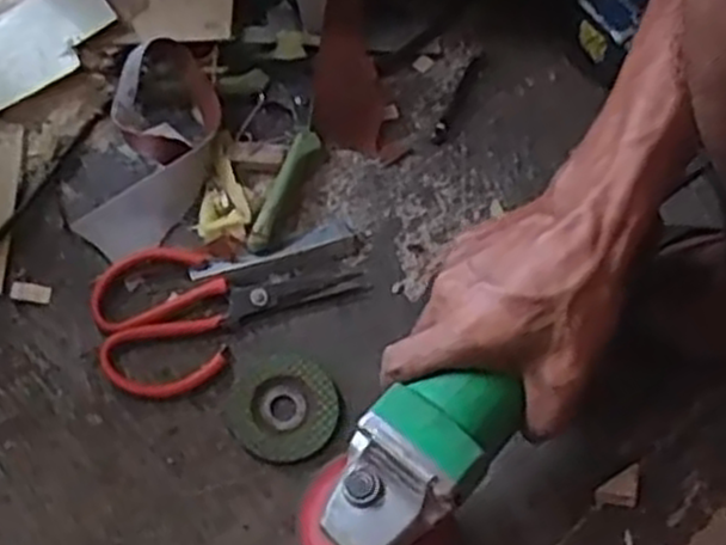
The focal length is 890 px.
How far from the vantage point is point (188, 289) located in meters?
0.58

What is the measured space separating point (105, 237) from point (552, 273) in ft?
0.98

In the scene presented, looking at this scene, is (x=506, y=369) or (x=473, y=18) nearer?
(x=506, y=369)

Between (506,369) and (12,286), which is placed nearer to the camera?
(506,369)

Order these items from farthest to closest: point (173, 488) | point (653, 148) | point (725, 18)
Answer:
point (173, 488)
point (653, 148)
point (725, 18)

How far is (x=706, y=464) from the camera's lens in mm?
568

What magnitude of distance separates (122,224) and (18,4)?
0.19m

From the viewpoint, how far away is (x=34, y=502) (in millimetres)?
516

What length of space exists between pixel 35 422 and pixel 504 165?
363mm

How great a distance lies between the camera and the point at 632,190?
16.96 inches

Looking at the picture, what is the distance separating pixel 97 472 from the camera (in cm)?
52.9

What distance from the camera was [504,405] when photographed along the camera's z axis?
46.7cm

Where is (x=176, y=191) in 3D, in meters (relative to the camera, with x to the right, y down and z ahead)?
(-0.126, -0.054, 0.597)

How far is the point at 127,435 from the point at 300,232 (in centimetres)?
17.9

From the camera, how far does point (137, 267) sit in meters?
0.58

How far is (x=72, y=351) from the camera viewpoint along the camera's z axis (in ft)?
1.83

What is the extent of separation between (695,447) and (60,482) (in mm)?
395

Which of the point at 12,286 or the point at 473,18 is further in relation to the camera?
the point at 473,18

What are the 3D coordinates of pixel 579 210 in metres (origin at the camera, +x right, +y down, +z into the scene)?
(0.103, -0.029, 0.442)

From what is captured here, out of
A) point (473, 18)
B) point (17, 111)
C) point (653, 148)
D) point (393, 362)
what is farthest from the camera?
point (473, 18)

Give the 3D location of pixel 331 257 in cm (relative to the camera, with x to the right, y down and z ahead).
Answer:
(-2.2, -1.0, 60.0)

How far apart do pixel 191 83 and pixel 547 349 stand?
0.33 meters

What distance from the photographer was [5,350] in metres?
0.56
